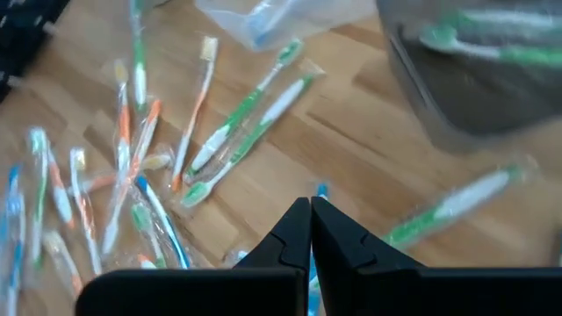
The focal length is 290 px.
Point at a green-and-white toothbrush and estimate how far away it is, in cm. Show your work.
Position in the image: (290, 53)
Edges: (187, 174), (300, 40)
Span in pixels = sqrt((300 - 187)**2 + (174 - 40)**2) = 175 px
True span ~ 18.7 cm
Distance from the camera = focal length * true span / span in pixels = 290 * 18.7 / 175 = 31.0 cm
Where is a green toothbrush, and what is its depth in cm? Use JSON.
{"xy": [139, 211], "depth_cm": 31.2}
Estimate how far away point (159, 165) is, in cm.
32.4
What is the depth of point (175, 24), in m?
0.376
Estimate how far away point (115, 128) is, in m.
0.369
